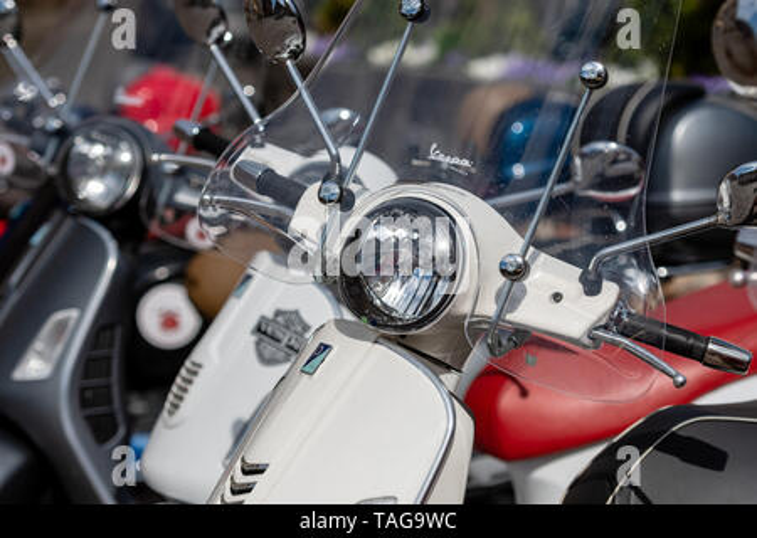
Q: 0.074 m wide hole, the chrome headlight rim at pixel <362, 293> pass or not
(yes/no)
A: no
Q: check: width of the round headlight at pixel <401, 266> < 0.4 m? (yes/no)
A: yes
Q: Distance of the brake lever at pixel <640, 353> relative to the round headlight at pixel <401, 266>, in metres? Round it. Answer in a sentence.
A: The round headlight at pixel <401, 266> and the brake lever at pixel <640, 353> are 0.3 m apart.
